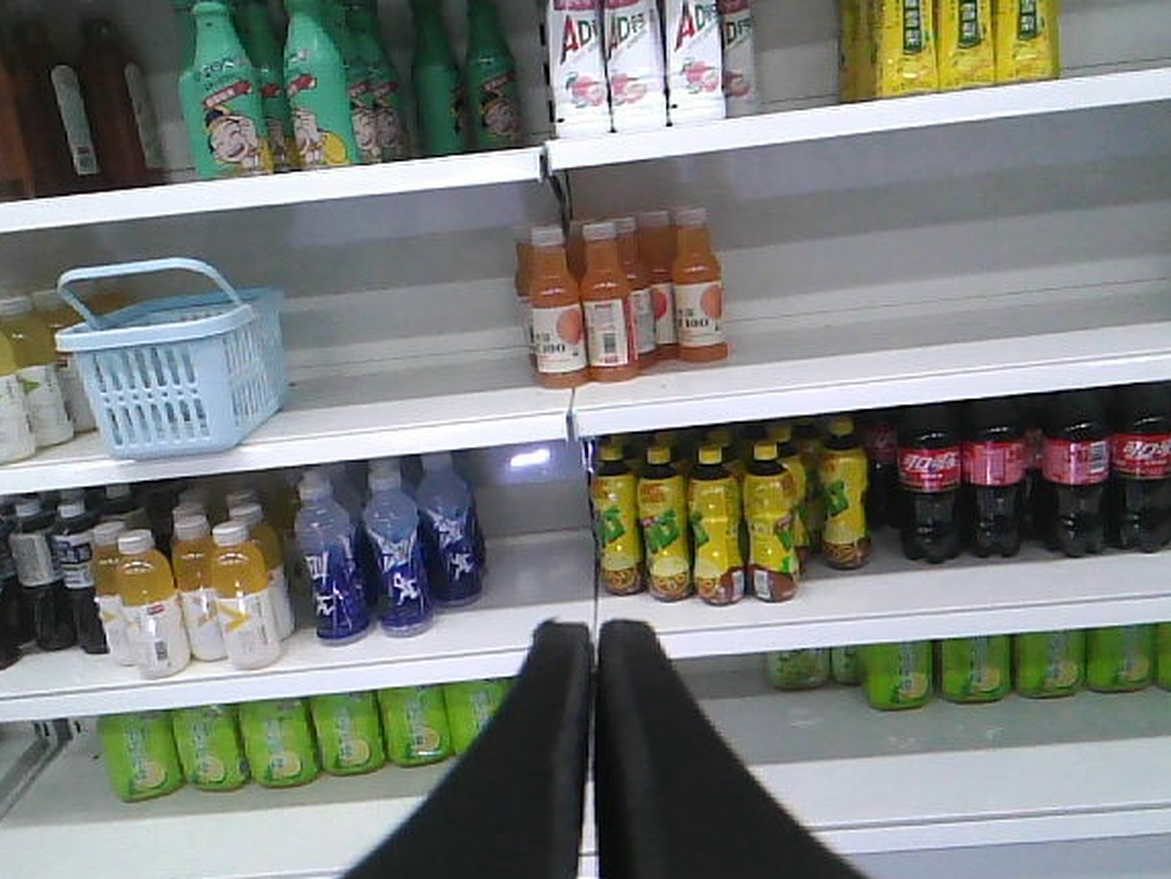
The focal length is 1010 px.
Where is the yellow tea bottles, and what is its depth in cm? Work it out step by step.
Location: (718, 522)
Edge pixels: (689, 521), (742, 517)
Size in the image = √((742 − 689)² + (521 − 517)²) = 53 px
True size ≈ 6.6 cm
Distance = focal length × true size / size in the image = 1010 × 6.6 / 53 = 125.8 cm
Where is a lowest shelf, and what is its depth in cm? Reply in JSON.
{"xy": [920, 765], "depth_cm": 132.8}
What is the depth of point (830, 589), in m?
1.288
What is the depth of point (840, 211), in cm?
141.0
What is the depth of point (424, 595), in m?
1.319
